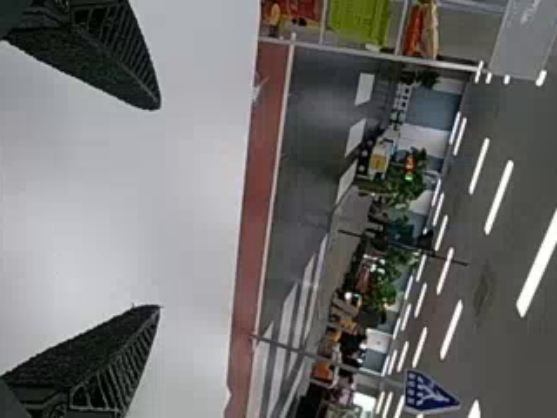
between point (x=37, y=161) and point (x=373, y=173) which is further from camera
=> point (x=373, y=173)
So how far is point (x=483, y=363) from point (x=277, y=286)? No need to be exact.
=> 10 ft
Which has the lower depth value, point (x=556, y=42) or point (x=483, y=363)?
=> point (x=556, y=42)
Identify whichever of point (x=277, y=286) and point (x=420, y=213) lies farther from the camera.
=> point (x=420, y=213)
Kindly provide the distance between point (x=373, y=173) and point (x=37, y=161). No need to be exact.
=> 30 ft
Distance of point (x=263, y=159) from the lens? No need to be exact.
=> 10 ft
